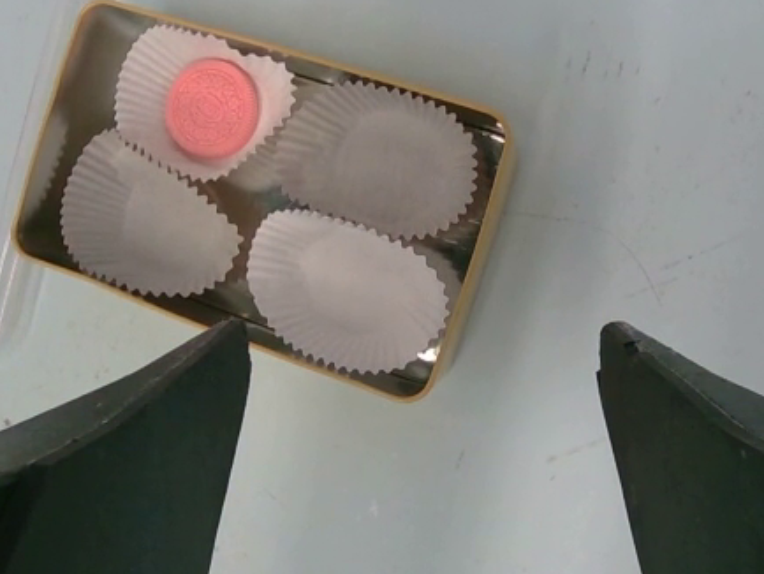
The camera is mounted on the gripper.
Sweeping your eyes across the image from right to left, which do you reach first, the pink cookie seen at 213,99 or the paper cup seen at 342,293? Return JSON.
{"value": "the paper cup"}
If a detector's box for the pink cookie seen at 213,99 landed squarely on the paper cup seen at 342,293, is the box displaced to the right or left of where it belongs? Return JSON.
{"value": "right"}
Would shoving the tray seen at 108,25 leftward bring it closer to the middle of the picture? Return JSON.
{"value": "no"}
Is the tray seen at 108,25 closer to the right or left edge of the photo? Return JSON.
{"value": "left"}
